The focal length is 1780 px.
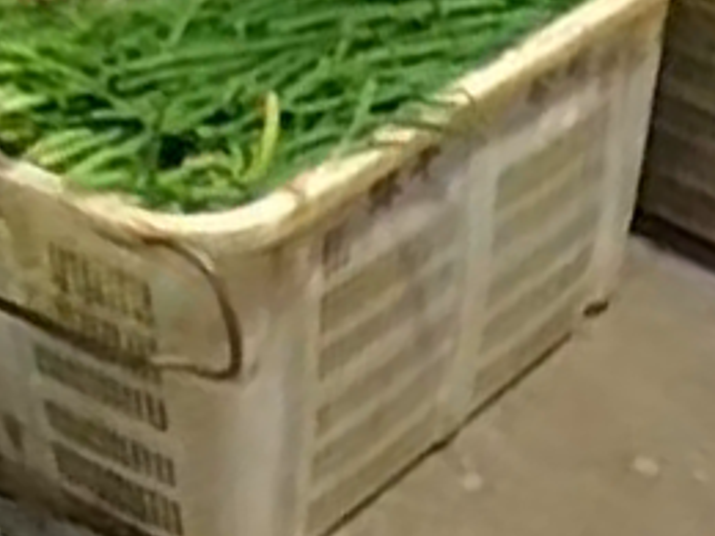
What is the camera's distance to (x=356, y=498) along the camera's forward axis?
140.5 centimetres

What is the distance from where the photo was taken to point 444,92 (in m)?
1.26

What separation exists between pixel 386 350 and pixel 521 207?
0.17 metres

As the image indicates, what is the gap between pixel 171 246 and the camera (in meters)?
1.13

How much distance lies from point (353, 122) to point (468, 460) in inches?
14.66

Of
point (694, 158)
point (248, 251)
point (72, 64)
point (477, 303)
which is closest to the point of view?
point (248, 251)

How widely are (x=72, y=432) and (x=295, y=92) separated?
0.30 meters

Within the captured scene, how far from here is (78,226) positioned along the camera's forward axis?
1.17 metres

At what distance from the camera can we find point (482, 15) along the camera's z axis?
4.572 feet

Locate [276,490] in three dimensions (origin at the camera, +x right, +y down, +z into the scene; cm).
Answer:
(-6.0, 16.5, 131.1)

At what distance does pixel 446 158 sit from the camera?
1301 mm

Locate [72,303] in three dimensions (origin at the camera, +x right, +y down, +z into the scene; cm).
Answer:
(-19.8, 2.5, 123.5)

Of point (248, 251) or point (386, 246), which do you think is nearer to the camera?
point (248, 251)

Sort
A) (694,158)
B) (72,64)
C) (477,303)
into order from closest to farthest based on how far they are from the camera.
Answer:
(72,64), (477,303), (694,158)

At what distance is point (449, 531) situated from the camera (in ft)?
4.63

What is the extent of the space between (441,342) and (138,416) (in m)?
0.27

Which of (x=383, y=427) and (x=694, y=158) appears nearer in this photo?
(x=383, y=427)

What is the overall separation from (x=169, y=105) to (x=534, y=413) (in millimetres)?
474

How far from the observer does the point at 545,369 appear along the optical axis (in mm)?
1581

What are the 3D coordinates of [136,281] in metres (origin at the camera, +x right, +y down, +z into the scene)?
(-0.146, 0.009, 1.175)

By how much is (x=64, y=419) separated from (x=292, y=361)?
0.603 feet

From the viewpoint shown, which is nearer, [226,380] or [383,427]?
[226,380]

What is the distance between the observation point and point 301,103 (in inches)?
50.00
